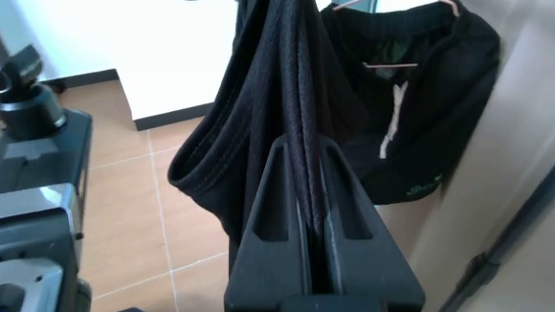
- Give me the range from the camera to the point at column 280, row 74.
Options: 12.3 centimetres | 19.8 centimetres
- 12.3 centimetres
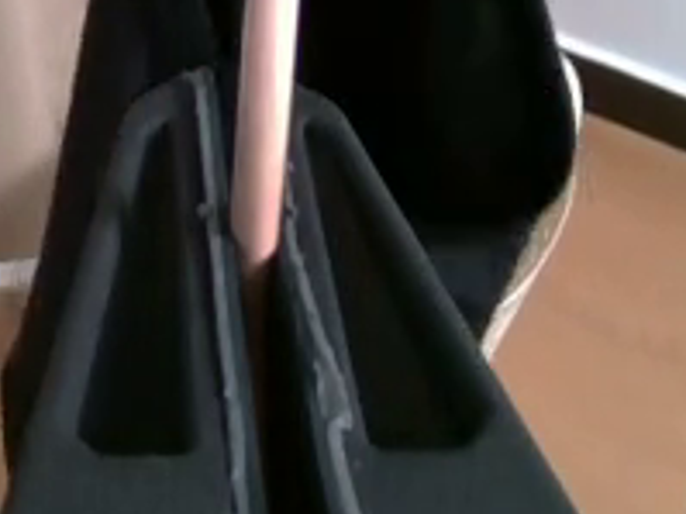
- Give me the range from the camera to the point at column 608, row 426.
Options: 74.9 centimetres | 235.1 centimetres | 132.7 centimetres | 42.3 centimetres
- 132.7 centimetres
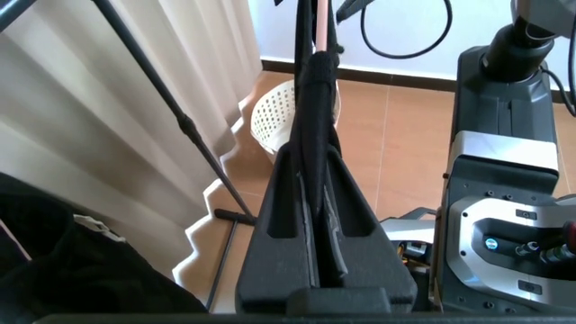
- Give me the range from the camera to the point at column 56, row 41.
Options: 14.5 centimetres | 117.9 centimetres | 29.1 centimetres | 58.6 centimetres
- 58.6 centimetres
